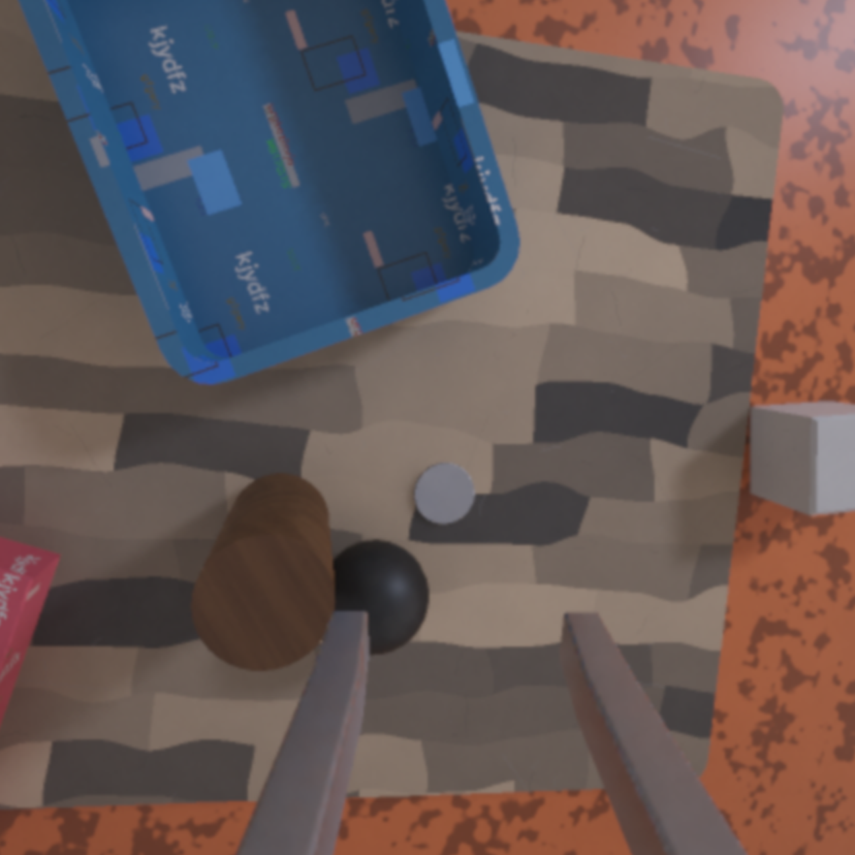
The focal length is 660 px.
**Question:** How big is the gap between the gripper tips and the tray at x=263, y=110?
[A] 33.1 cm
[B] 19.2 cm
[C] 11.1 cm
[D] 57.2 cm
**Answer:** [B]

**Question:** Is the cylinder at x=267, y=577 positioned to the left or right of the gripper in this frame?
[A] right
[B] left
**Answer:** [B]

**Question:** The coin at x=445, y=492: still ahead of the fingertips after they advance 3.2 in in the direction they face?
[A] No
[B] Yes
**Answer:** [B]

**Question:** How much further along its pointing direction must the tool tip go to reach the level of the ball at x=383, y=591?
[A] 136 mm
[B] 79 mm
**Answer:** [B]

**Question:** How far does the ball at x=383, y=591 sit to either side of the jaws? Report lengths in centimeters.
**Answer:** left 2.0 cm

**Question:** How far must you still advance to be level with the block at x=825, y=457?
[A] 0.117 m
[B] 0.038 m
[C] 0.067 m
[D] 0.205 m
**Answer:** [A]

